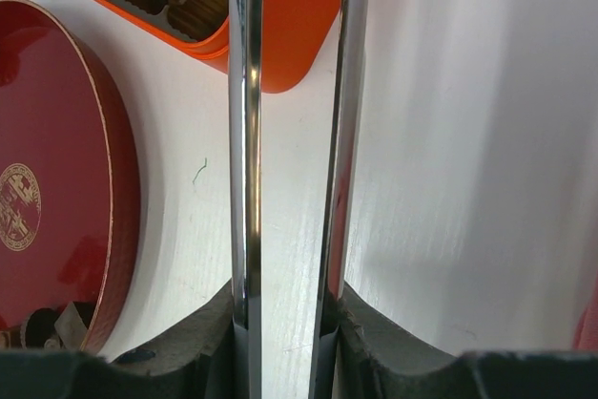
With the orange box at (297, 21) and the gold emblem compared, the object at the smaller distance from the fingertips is the orange box.
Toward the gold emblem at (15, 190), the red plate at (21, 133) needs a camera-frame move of 0.3 inches left, 1.8 inches down and 0.1 inches forward.
